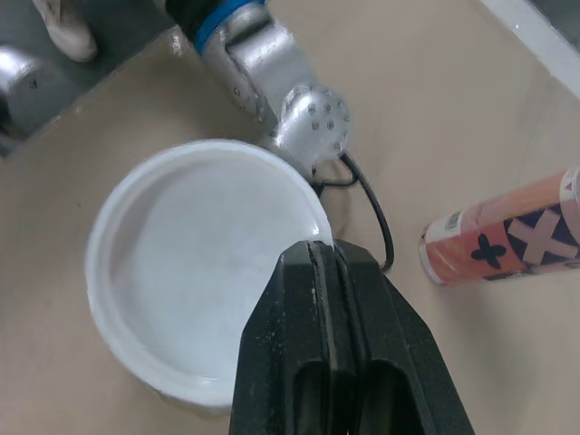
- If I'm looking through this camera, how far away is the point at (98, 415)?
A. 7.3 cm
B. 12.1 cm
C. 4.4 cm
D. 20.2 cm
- D
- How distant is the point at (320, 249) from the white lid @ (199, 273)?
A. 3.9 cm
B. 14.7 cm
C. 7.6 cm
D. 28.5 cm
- A
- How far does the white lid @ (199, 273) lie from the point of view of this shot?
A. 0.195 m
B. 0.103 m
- B
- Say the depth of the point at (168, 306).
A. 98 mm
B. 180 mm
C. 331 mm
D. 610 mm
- A
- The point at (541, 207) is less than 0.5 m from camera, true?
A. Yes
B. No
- A
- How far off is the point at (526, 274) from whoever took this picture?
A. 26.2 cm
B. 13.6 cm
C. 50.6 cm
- A
